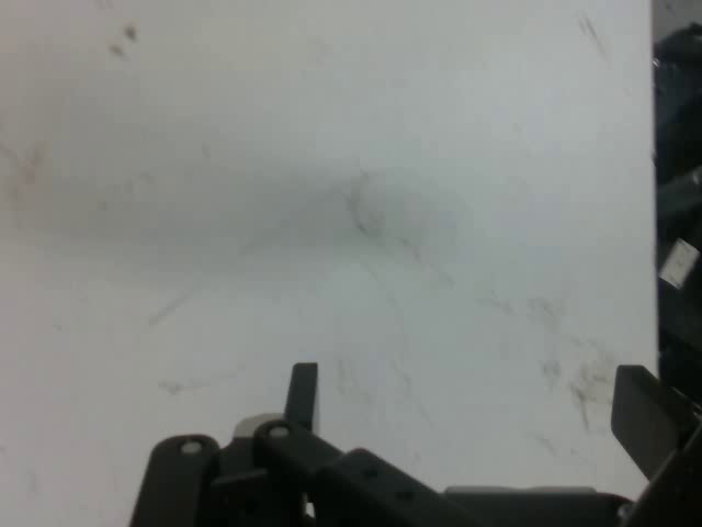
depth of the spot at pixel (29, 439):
329 millimetres
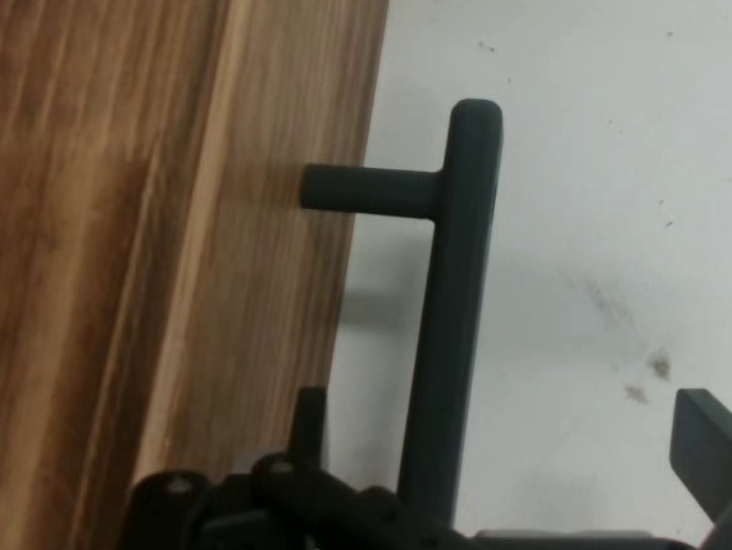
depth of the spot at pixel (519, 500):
260 millimetres
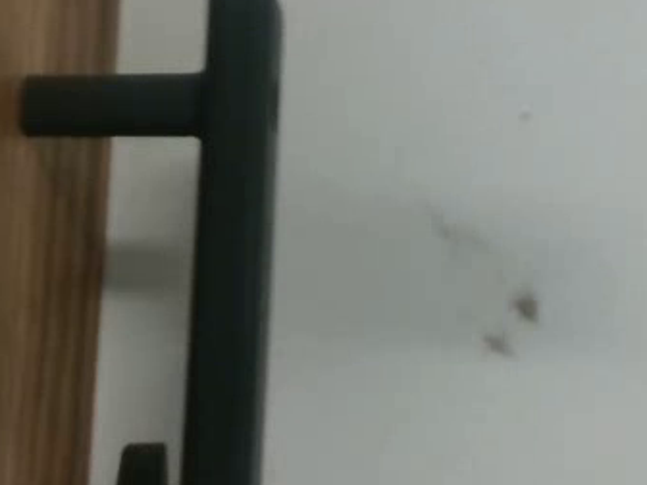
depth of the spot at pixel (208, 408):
230 millimetres
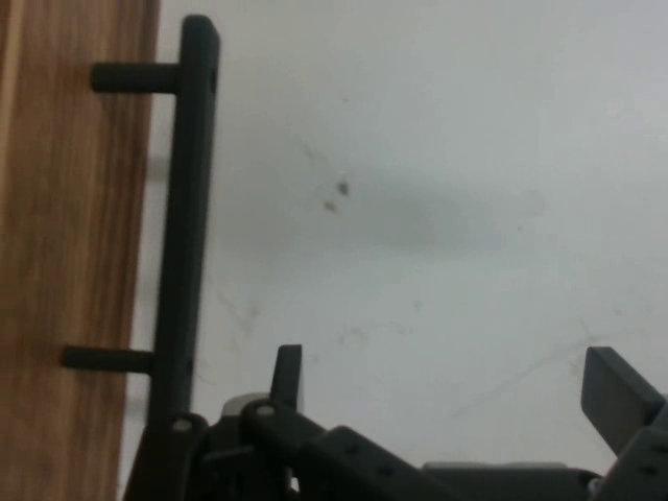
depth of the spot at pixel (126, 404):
338 millimetres
